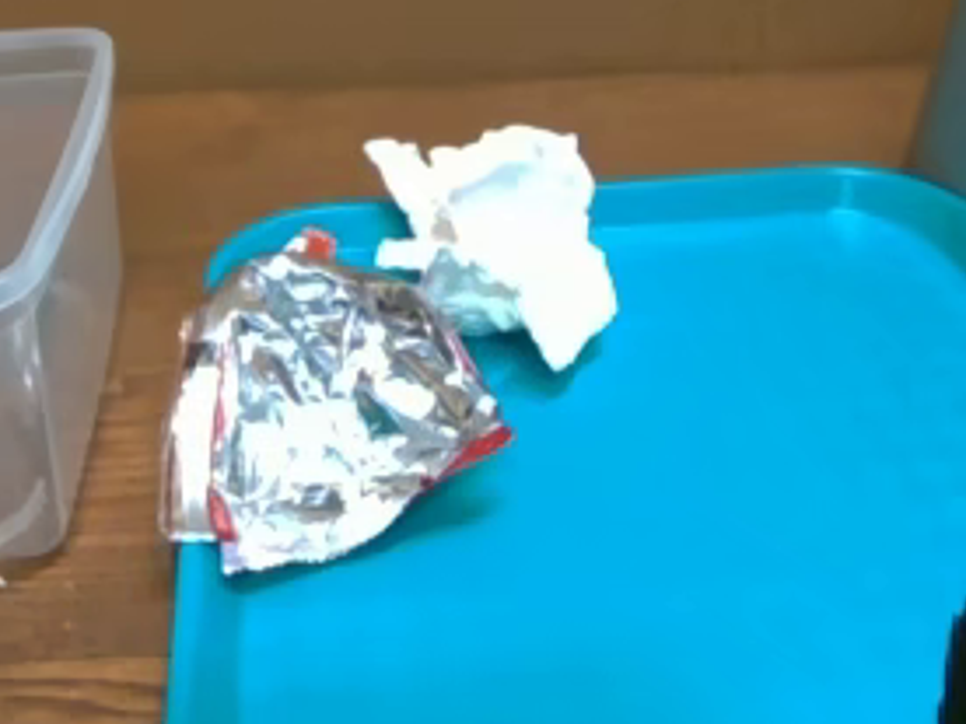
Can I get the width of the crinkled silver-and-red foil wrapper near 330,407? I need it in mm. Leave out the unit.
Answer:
94
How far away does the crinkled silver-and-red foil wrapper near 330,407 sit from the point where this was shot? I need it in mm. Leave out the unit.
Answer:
321
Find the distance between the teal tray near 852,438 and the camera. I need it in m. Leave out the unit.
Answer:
0.358
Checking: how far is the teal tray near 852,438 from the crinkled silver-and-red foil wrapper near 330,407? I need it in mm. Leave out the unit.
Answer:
166
